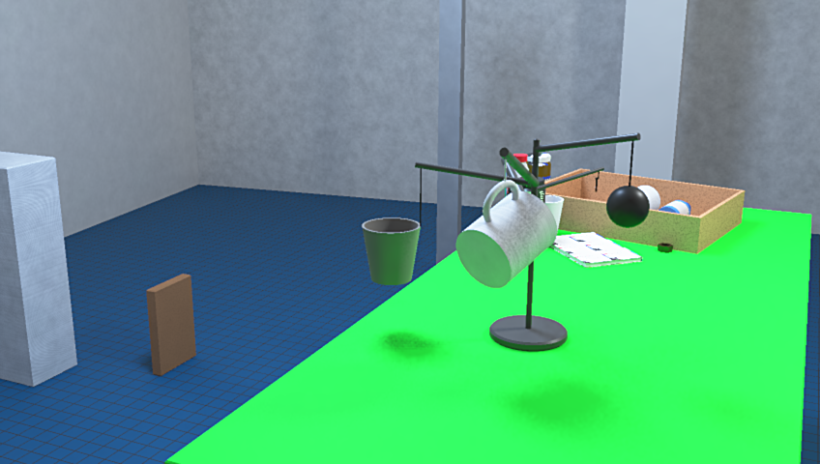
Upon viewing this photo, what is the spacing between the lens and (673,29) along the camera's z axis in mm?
3479

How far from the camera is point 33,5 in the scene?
3.92m

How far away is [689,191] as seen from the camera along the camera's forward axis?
6.657 feet

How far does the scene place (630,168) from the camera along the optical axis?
115.8 cm

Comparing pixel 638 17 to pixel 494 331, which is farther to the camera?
pixel 638 17

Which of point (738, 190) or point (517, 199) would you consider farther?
point (738, 190)

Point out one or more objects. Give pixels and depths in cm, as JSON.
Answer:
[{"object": "cup", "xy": [391, 248], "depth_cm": 128.4}, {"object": "ball", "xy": [628, 206], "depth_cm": 114.7}]

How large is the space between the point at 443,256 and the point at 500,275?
7.756 ft

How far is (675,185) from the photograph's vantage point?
204.6 centimetres

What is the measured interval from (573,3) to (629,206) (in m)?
3.52

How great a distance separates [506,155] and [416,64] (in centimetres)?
373.0

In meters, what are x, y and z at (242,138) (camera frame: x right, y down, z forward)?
(-0.995, -0.553, 5.210)

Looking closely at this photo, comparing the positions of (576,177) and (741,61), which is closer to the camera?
(576,177)

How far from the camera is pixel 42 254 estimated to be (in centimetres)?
263.8

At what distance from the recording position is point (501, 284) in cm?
114.8

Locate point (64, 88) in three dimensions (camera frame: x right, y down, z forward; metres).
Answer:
(-1.636, -0.679, 4.157)

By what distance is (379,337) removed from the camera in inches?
52.31

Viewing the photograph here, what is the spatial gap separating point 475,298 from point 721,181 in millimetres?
3305
